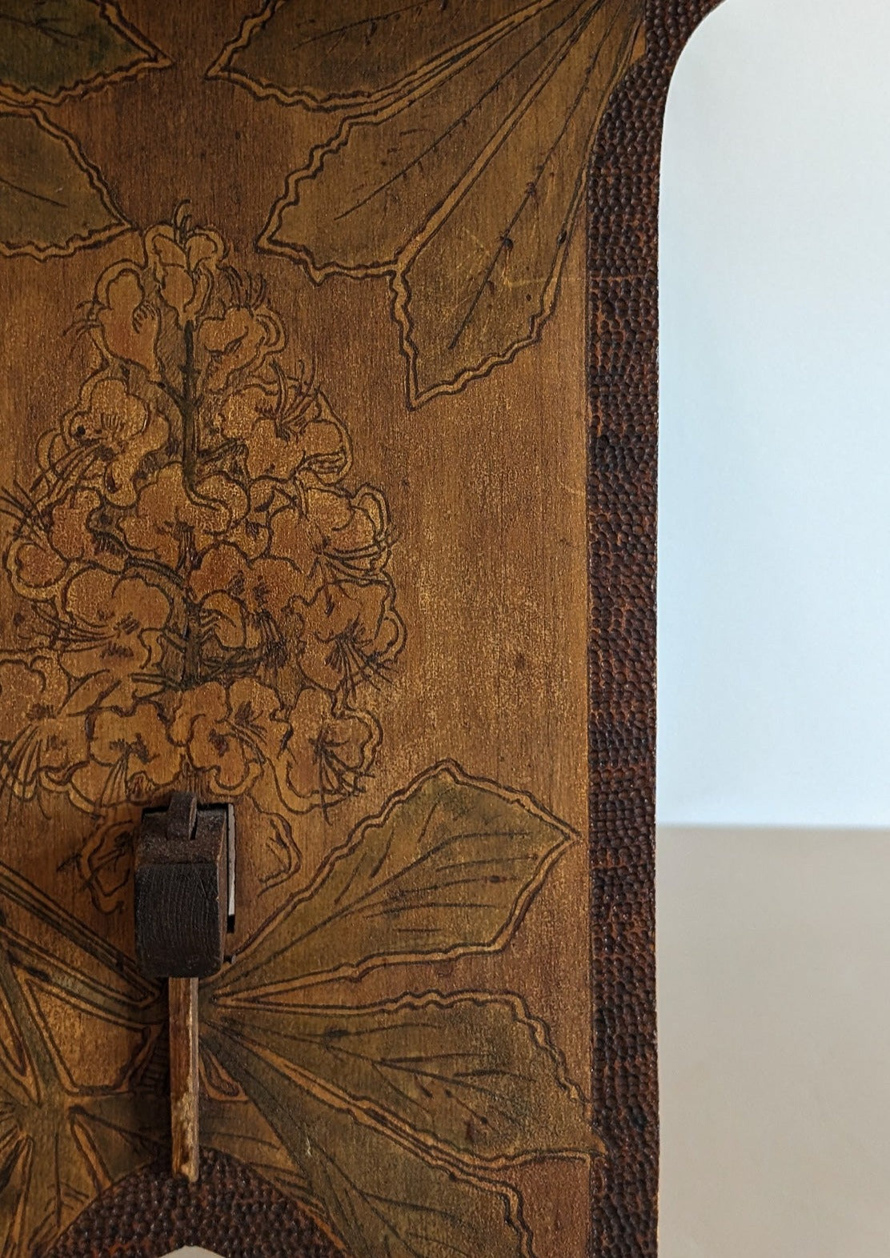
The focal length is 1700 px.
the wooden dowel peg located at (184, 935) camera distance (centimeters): 40
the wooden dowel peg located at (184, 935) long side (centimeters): 9
